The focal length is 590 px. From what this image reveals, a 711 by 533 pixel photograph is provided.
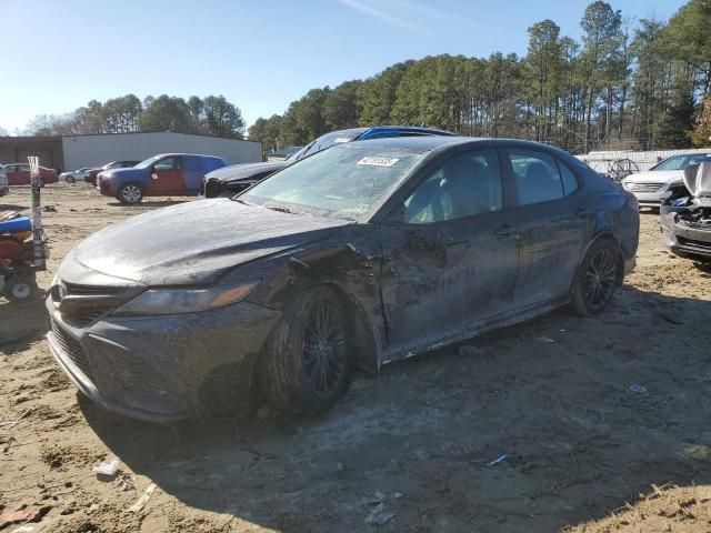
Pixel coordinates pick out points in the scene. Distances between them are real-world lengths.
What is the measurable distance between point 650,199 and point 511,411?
13221 millimetres

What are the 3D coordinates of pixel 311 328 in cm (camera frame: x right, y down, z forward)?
(-24, 33, 320)

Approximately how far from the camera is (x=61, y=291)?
10.5 ft

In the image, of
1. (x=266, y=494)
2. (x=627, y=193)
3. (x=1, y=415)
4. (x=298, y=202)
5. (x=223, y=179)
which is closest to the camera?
(x=266, y=494)

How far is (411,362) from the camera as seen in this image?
13.9 feet

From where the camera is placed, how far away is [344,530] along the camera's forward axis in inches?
95.1

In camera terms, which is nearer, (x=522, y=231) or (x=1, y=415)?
(x=1, y=415)

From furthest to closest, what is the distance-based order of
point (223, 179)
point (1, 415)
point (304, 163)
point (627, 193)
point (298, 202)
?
point (223, 179)
point (627, 193)
point (304, 163)
point (298, 202)
point (1, 415)

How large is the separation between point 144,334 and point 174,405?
0.37 meters

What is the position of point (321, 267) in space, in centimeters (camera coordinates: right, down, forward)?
(-18, 0, 322)

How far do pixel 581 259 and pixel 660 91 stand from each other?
67.7m

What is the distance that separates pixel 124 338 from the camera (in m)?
2.75

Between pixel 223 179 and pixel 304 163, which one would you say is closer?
pixel 304 163

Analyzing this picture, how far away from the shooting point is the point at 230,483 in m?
2.73

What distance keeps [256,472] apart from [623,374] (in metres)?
2.70

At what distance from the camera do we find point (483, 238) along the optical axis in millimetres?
4055

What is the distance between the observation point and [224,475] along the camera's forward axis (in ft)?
9.16

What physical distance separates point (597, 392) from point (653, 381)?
1.69 feet

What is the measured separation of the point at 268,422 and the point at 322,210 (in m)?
1.34

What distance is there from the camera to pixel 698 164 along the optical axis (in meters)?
7.38

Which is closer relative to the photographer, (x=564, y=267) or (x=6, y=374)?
(x=6, y=374)

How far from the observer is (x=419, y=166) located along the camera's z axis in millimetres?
3896

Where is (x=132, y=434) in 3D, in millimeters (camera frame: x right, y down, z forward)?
(-1182, 893, 3156)
